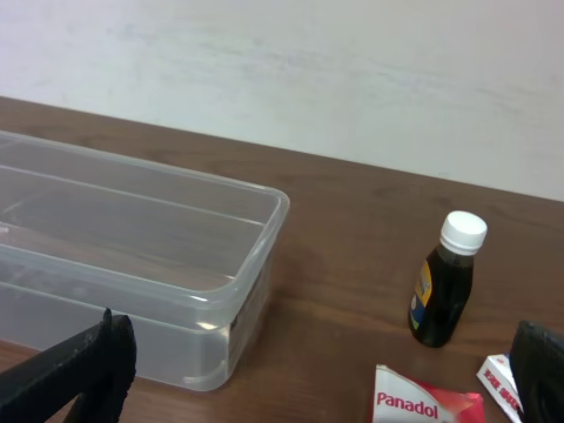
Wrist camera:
How much lateral travel brings the tool tip in line with the white cap? Roughly is fine. Don't use digits. -> Right ten centimetres
How far is the white cap from me, looking through this camera? Roughly is fine. Don't use digits. -> Twenty-seven centimetres
which way to nudge the arm for the bottle, left or right -> Right
How far should the end effector advance along its axis to be level with the container at pixel (x=92, y=229)? Roughly is fine. Don't use digits. -> Twenty-four centimetres
hmm, the container at pixel (x=92, y=229)... left of my hand or right? -> Left
